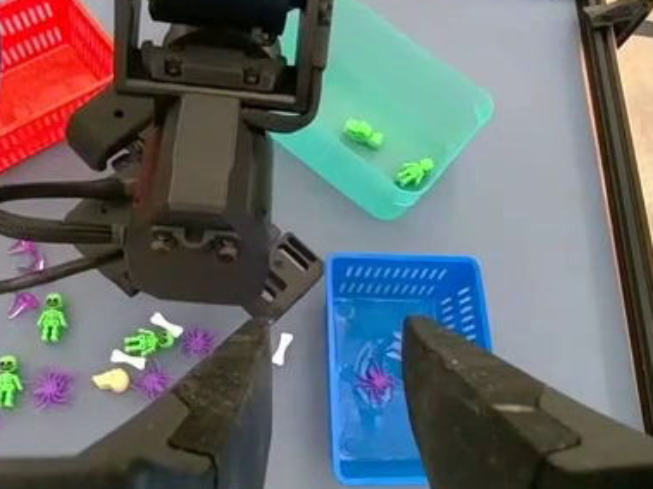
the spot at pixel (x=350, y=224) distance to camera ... 18.6 inches
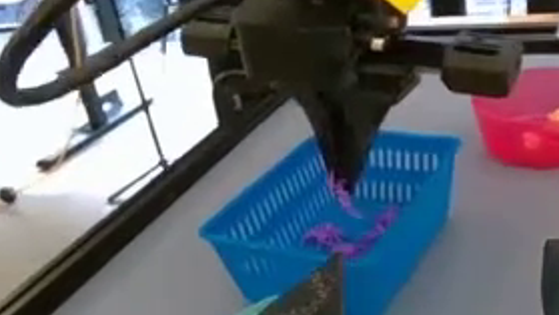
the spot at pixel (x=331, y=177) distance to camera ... 15.0 inches
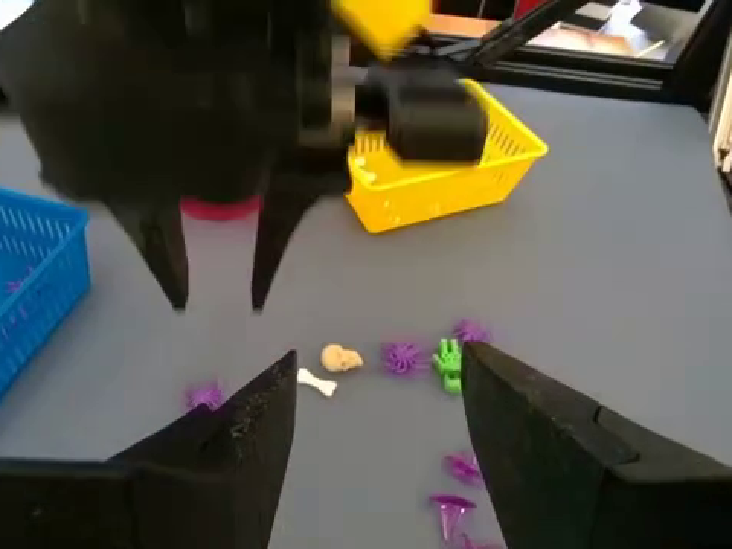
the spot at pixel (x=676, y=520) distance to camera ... 2.0 inches
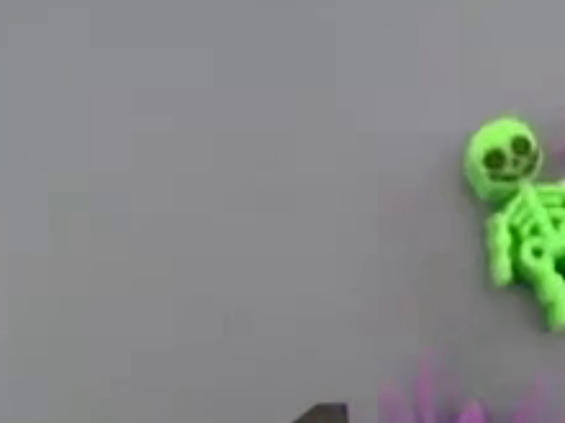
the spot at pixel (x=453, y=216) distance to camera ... 5.5 inches
